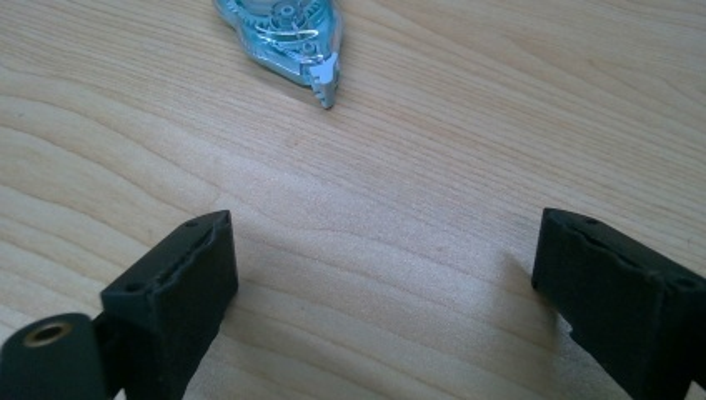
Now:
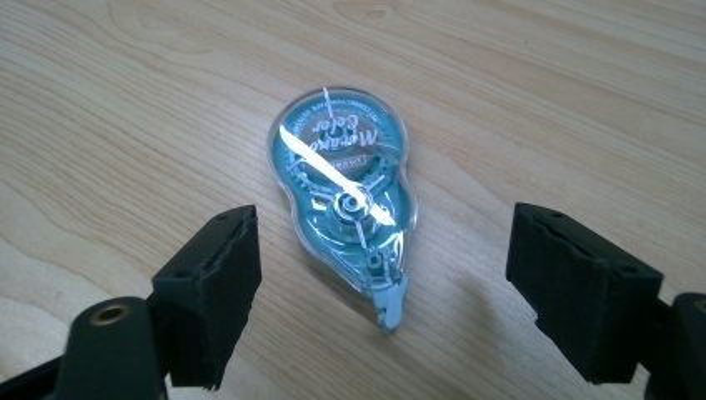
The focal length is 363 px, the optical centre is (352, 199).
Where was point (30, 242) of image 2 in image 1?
out of view
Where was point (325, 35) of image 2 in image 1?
out of view
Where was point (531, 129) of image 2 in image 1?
out of view
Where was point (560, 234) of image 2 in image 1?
on the gripper
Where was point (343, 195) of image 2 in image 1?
[279, 6]
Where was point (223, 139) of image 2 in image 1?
[170, 1]
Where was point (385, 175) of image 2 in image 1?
out of view
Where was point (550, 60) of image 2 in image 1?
out of view
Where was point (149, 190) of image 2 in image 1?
[102, 40]
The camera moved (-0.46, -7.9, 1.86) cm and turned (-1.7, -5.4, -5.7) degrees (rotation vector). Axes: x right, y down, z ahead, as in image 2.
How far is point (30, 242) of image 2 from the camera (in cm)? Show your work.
Match in image 1: out of view, so can't triangulate
Estimated depth ≈ 13.3 cm
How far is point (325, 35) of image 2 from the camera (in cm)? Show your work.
Match in image 1: out of view, so can't triangulate
Estimated depth ≈ 18.0 cm
